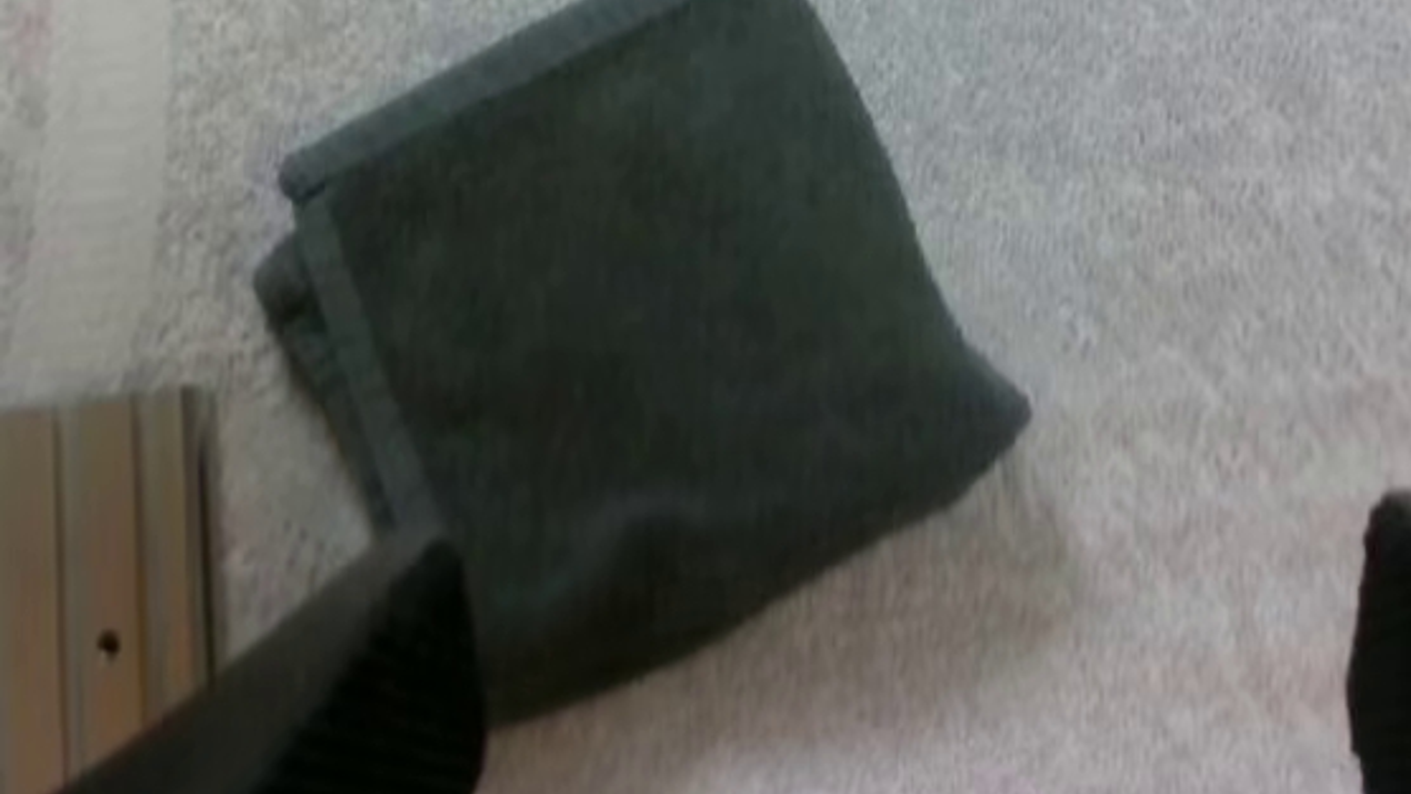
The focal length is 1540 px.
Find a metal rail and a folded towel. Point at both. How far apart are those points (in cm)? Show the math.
Metal rail: at (105, 556), depth ≈ 36.6 cm
Folded towel: at (638, 331), depth ≈ 35.8 cm
Difference across the image ≈ 13.7 cm
Depth difference = 36.6 − 35.8 = 0.8 cm
Total distance = √(difference across the image² + depth difference²) = √(13.7² + 0.8²) = 13.7 cm
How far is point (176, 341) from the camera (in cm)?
38.6
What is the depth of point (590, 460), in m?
0.35
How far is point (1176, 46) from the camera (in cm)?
38.4
